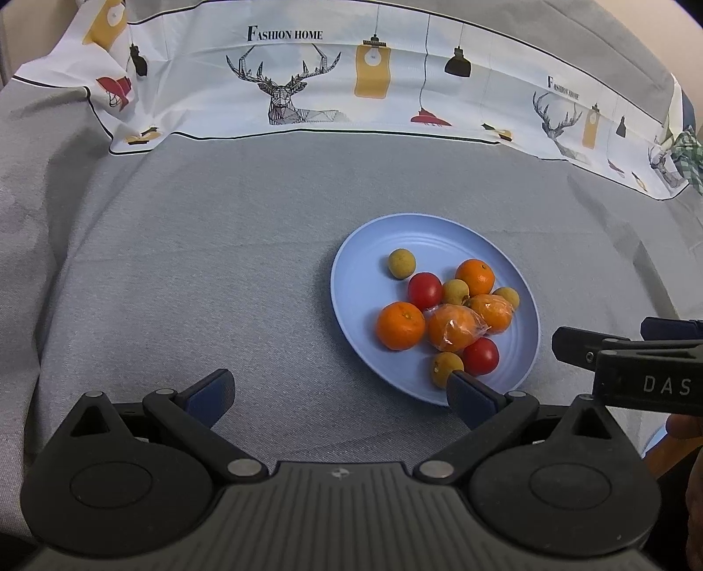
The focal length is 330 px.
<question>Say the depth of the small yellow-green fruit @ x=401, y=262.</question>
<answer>~29.2 cm</answer>
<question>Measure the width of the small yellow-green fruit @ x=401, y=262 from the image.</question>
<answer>~2.6 cm</answer>
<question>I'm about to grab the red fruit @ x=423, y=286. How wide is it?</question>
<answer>~3.1 cm</answer>
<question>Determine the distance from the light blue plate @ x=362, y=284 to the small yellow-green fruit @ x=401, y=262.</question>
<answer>~4.1 cm</answer>
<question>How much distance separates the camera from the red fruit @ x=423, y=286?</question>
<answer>~27.4 cm</answer>
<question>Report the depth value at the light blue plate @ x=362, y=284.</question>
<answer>~28.8 cm</answer>
